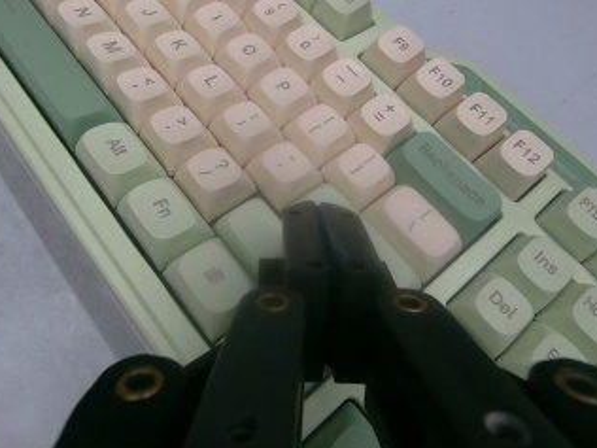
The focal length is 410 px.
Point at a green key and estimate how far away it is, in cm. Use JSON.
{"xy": [53, 78], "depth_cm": 12.3}
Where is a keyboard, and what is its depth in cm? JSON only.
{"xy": [193, 114], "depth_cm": 13.1}
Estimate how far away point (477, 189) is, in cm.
12.4
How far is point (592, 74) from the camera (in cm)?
22.9
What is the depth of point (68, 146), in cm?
12.2
